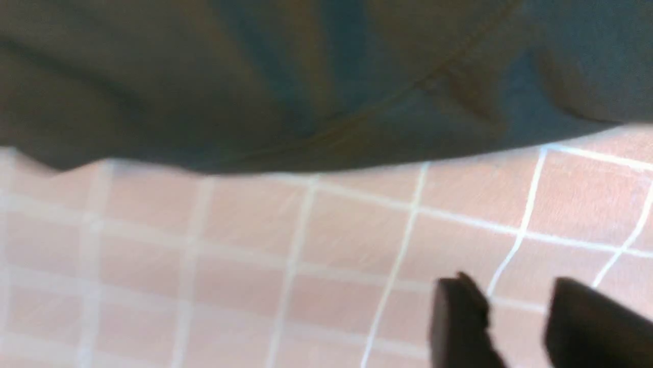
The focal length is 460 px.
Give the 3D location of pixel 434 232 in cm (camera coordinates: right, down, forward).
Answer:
(4.5, 1.8, 21.0)

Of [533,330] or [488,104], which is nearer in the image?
[488,104]

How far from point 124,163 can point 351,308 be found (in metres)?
0.124

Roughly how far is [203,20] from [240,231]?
91 mm

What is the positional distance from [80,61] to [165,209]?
71 mm

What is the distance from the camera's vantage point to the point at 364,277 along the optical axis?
21.8 cm

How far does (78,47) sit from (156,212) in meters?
0.076

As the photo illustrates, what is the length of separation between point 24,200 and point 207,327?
0.337 feet

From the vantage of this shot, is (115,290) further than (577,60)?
Yes

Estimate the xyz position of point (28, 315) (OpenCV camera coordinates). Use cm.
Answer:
(-15.2, 6.1, 23.0)

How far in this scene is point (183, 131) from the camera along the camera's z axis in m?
0.199

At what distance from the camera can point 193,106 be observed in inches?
7.72

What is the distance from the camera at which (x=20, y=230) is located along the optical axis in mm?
217

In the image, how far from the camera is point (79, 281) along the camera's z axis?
223mm

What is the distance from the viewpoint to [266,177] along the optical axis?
0.205 meters

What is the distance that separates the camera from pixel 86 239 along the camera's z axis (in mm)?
217

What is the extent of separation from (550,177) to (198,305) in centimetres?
17.2

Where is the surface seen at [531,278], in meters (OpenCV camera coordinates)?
(0.090, 0.040, 0.215)

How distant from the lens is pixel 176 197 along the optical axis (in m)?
0.210

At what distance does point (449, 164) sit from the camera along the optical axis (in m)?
0.199
